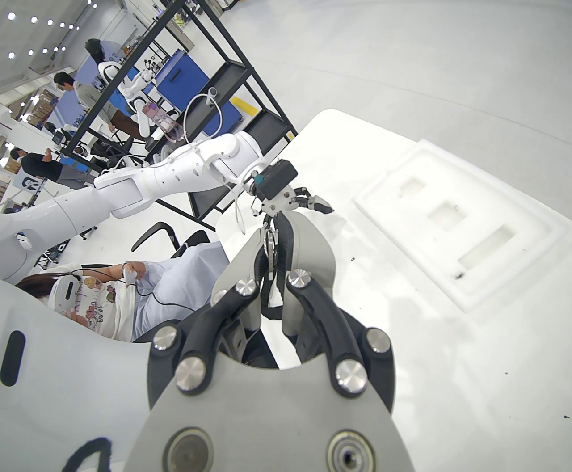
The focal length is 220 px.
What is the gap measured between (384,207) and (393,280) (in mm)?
156

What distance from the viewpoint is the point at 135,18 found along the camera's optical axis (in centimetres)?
435.0

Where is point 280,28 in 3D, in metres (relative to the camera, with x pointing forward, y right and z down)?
(2.933, 0.024, -2.863)

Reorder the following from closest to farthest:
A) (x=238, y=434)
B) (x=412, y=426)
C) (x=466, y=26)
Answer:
(x=238, y=434) < (x=412, y=426) < (x=466, y=26)

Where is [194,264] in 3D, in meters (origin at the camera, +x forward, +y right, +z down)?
(0.770, -0.309, 0.139)

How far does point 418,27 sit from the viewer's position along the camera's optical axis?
1.52m

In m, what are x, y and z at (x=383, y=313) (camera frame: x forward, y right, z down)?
(0.410, 0.206, 0.174)

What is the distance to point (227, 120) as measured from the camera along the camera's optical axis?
214.0 cm

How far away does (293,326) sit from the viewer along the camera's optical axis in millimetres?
91

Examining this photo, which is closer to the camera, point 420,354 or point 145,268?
point 420,354

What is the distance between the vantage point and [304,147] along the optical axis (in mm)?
717

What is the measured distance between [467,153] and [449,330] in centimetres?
109.5

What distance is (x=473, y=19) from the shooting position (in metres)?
1.27

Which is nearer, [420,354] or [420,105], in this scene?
[420,354]

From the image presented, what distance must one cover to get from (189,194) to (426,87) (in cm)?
171.6

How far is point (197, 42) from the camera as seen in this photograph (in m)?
4.31

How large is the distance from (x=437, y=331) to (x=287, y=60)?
9.740ft

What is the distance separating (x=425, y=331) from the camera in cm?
36.2

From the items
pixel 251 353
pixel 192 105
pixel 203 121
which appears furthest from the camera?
pixel 192 105

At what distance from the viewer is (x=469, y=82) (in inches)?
44.94

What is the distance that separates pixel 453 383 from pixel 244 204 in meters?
0.70

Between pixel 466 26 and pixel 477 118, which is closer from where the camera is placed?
pixel 477 118

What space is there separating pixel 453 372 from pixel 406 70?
1.86 m
